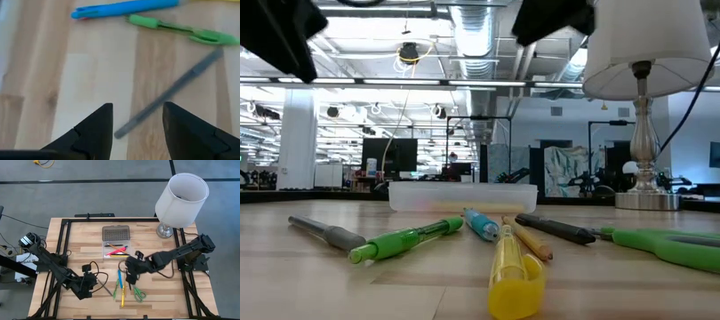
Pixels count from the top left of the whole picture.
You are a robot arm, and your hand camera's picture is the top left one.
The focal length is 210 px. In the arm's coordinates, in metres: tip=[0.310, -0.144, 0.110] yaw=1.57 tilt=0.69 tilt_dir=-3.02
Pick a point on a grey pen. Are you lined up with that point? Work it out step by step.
Grey pen: pixel (170, 94)
Spot straight below the gripper: (142, 130)
Error right in the image ~ 0.032 m
Error up in the image ~ 0.038 m
Image right, in the arm's axes = (cos(yaw), sin(yaw)) = (cos(1.57), sin(1.57)) = (0.001, 1.000)
Image up, in the arm's axes = (-sin(yaw), cos(yaw)) = (-1.000, 0.001)
Move = error right * image right + error up * image up = 0.032 * (0.001, 1.000) + 0.038 * (-1.000, 0.001) = (-0.038, 0.032) m
New position = tip + move = (0.310, -0.144) + (-0.038, 0.032) = (0.272, -0.112) m
Length of the move = sqrt((-0.038)**2 + 0.032**2) = 0.050 m
Lined up (within 0.02 m)? 0.050 >= 0.02, so no
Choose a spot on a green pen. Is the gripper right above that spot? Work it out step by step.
Green pen: pixel (186, 31)
Spot straight below the gripper: (142, 130)
Error right in the image ~ 0.056 m
Error up in the image ~ 0.111 m
Image right, in the arm's axes = (cos(yaw), sin(yaw)) = (cos(1.57), sin(1.57)) = (0.001, 1.000)
Image up, in the arm's axes = (-sin(yaw), cos(yaw)) = (-1.000, 0.001)
Move = error right * image right + error up * image up = 0.056 * (0.001, 1.000) + 0.111 * (-1.000, 0.001) = (-0.111, 0.056) m
New position = tip + move = (0.310, -0.144) + (-0.111, 0.056) = (0.199, -0.088) m
Length of the move = sqrt((-0.111)**2 + 0.056**2) = 0.124 m
Lined up (within 0.02 m)? 0.124 >= 0.02, so no
